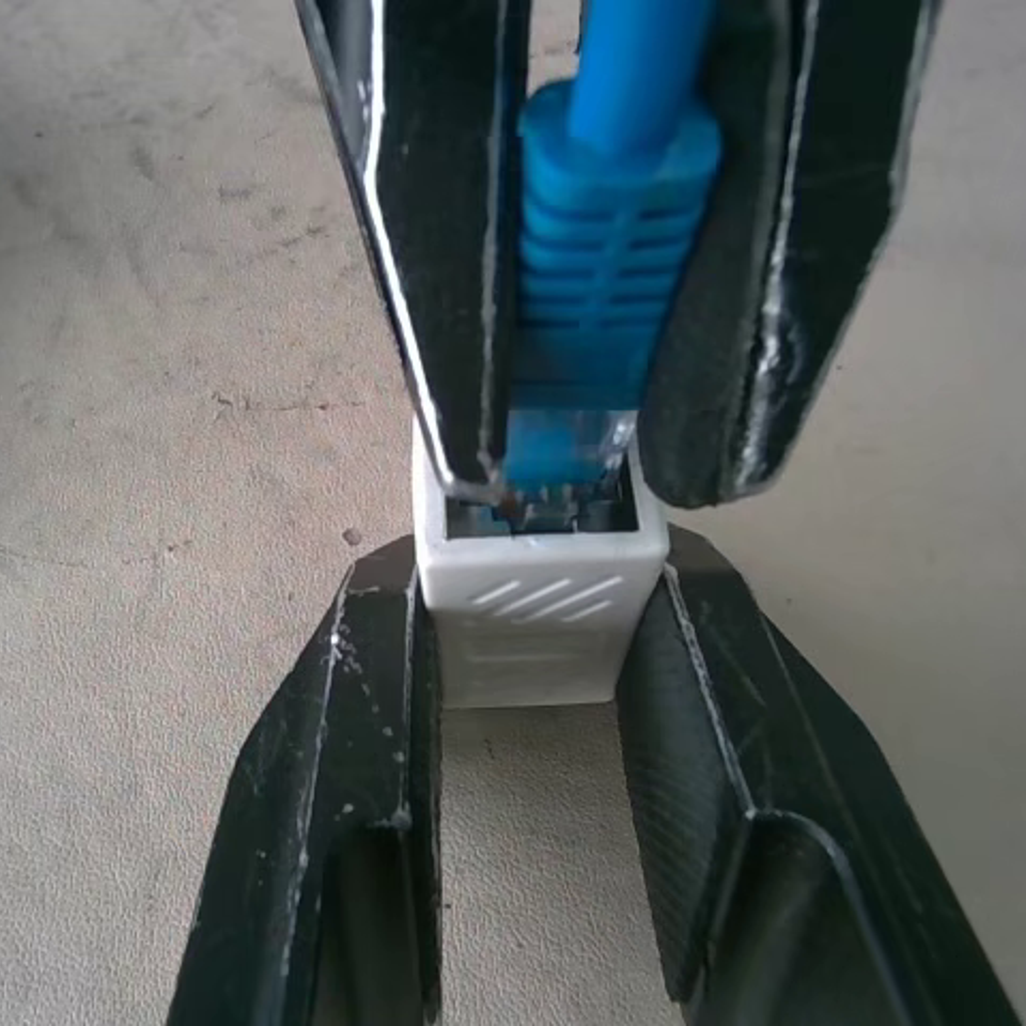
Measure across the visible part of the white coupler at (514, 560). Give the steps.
True size ≈ 2.3 cm
Endpoints: (416, 563), (666, 557)
Apparent size = √((666 - 416)² + (563 - 557)²) = 250 px
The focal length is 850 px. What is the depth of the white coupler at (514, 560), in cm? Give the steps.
Depth = focal length · true size / apparent size = 850 · 2.3 / 250 = 7.8 cm
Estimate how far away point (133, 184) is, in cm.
13.8
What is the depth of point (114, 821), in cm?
9.3
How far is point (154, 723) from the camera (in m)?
0.097
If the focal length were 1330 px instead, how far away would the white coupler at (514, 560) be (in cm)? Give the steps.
Depth = focal length · true size / apparent size = 1330 · 2.3 / 250 = 12.2 cm
